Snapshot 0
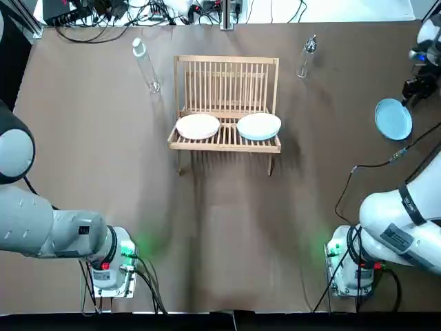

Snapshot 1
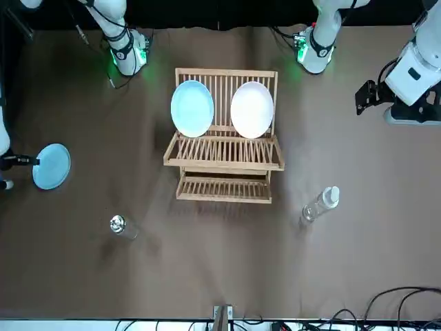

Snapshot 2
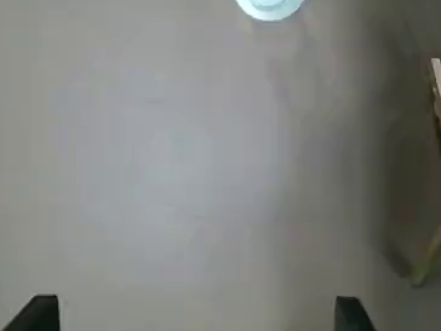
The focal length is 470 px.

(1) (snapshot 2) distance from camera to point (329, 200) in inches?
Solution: 24.8
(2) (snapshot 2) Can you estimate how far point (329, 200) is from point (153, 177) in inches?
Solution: 9.5
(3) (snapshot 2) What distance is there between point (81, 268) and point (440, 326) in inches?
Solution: 20.4
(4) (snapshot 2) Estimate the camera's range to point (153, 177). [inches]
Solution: 25.4
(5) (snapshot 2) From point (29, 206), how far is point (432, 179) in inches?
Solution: 21.7
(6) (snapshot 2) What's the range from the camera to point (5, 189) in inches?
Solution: 26.3
